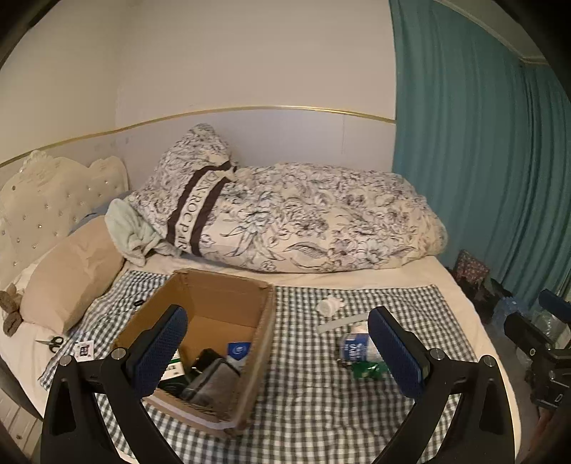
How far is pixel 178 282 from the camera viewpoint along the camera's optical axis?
18.12 inches

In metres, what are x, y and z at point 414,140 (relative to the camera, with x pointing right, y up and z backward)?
(0.907, 0.689, -1.117)

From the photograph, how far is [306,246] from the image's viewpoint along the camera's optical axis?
0.671 meters

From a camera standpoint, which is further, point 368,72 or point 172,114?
point 172,114

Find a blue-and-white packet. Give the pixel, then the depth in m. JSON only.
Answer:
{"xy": [238, 352], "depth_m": 0.413}

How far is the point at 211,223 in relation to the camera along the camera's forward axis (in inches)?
26.13

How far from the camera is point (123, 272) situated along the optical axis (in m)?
0.660

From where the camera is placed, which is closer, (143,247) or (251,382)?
(251,382)

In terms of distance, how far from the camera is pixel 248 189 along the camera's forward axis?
0.790 meters

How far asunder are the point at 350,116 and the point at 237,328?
1261 mm

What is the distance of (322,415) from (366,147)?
1341mm

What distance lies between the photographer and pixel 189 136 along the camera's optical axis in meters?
0.941

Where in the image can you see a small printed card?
[84,350]

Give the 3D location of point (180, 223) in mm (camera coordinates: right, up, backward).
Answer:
(-308, 67, -656)

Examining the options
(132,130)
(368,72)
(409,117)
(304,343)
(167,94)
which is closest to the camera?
(304,343)

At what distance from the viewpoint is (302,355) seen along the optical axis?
17.31 inches

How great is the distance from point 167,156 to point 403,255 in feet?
3.551

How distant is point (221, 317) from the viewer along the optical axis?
0.508 meters

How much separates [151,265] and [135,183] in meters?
1.174
